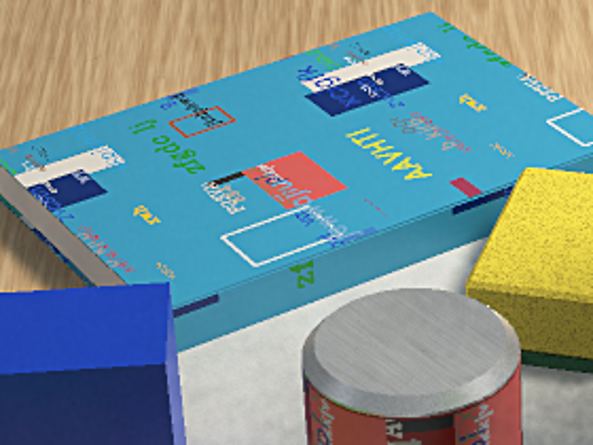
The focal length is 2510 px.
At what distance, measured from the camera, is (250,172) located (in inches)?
41.35

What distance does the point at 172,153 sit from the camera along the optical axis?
1.068 metres

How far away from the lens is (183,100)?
1.109 m

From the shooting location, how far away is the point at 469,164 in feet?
3.429

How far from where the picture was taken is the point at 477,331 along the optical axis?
2.476 feet

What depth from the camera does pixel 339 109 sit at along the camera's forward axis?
109.3 cm

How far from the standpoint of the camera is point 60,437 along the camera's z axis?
85.9cm

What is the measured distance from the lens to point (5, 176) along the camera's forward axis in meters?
1.076

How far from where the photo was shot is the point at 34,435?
0.859 m
